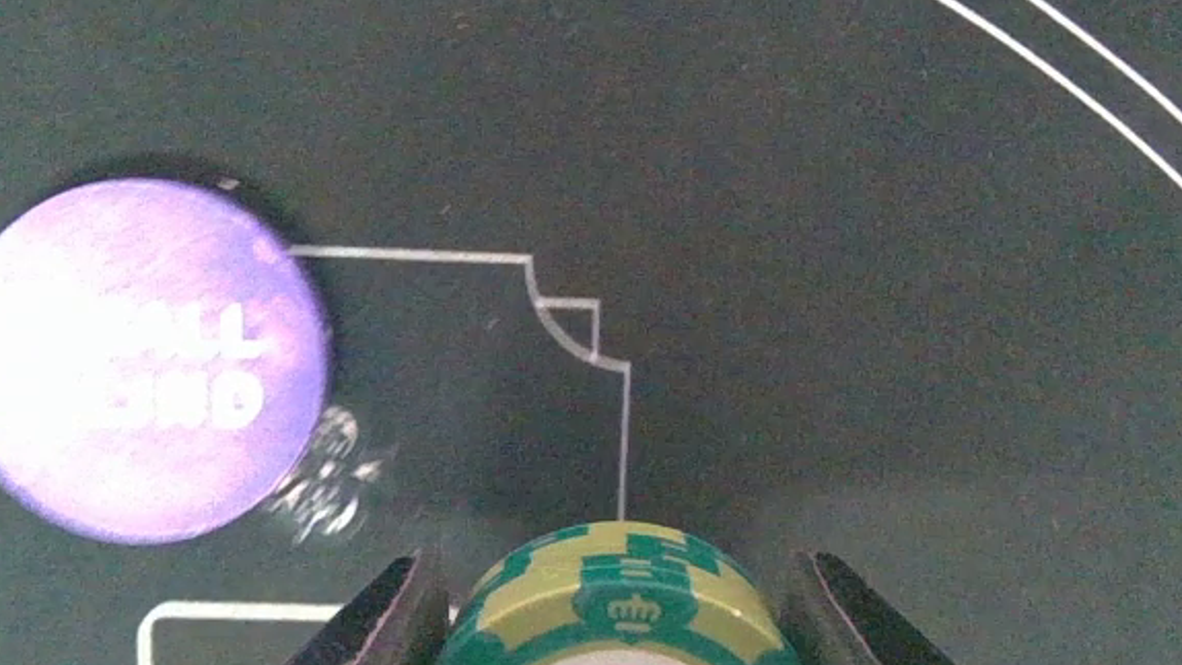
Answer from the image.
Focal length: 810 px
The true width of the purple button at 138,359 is 5 cm.
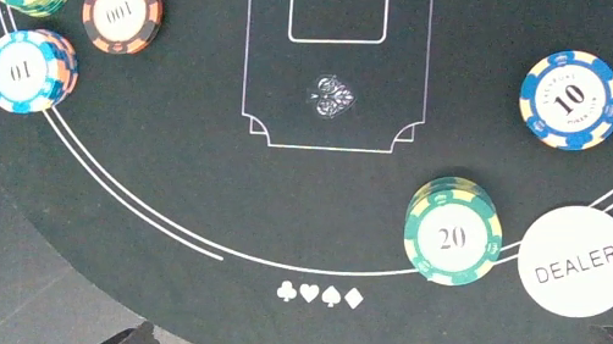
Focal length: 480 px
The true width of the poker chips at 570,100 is 4 cm.
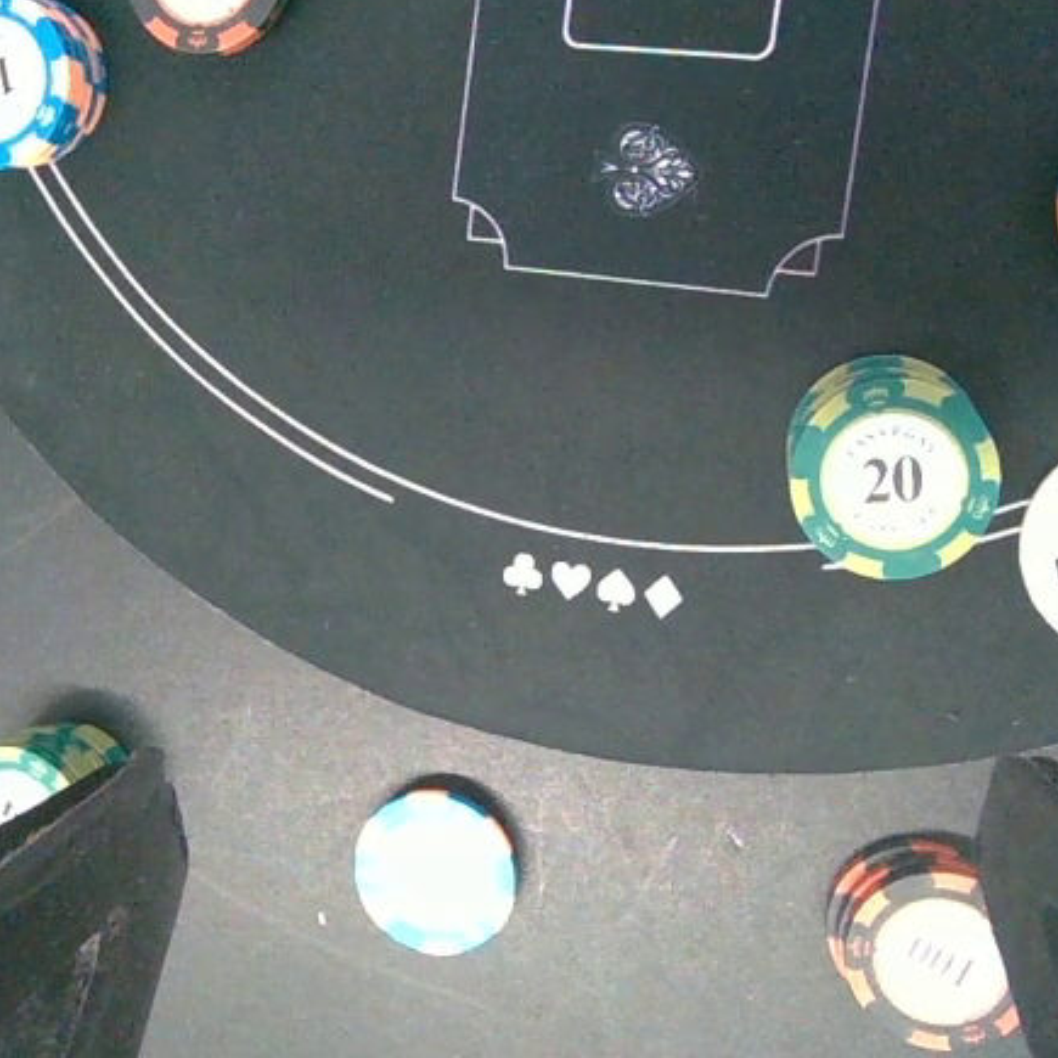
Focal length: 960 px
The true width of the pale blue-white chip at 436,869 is 4 cm.
